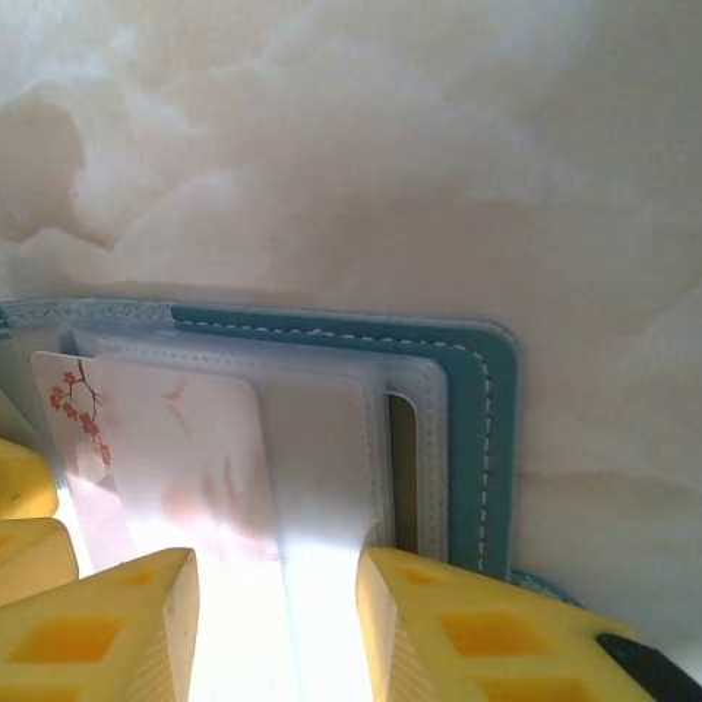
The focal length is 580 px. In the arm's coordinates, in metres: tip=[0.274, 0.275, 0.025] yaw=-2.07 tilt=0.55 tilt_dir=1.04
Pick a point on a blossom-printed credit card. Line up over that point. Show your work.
Blossom-printed credit card: at (158, 445)
Going straight down, the gripper lands at: (303, 547)
Error right in the image ≈ -0.030 m
Error up in the image ≈ 0.012 m
Image right, in the arm's axes = (cos(yaw), sin(yaw)) = (cos(-2.07), sin(-2.07)) = (-0.479, -0.878)
Image up, in the arm's axes = (-sin(yaw), cos(yaw)) = (0.878, -0.479)
Move = error right · image right + error up · image up = -0.030 · (-0.479, -0.878) + 0.012 · (0.878, -0.479) = (0.025, 0.021) m
New position = tip + move = (0.274, 0.275) + (0.025, 0.021) = (0.299, 0.296) m
Distance to move = √(0.025² + 0.021²) = 0.033 m
Lined up before moving (within 0.02 m)? 0.033 ≥ 0.02, so no
